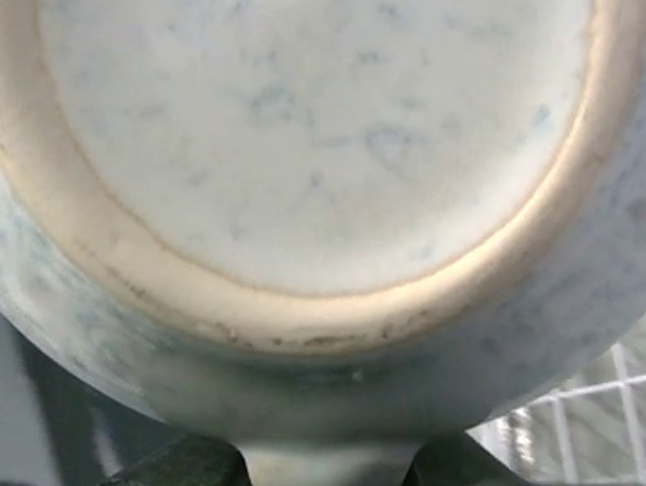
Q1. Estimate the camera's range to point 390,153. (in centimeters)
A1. 8.0 cm.

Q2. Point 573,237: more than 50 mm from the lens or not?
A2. Yep.

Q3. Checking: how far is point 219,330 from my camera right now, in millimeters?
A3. 79 mm.

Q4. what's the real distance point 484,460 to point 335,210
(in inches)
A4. 1.4 in.

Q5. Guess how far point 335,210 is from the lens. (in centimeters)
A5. 8.0 cm.

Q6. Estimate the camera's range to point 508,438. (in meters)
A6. 0.319 m.

